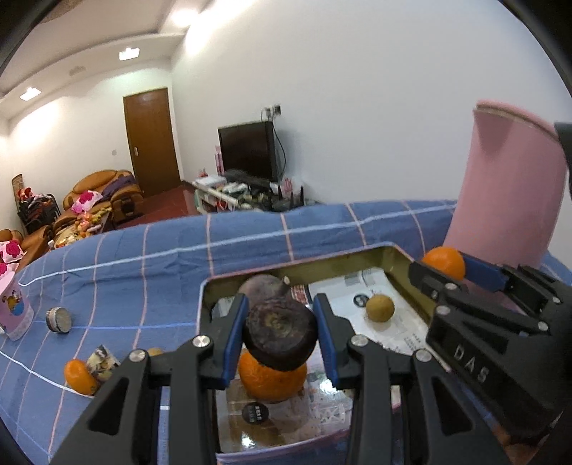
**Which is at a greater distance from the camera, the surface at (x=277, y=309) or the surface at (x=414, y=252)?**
surface at (x=414, y=252)

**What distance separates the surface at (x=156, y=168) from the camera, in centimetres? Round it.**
351

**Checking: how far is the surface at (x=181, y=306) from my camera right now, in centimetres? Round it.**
22

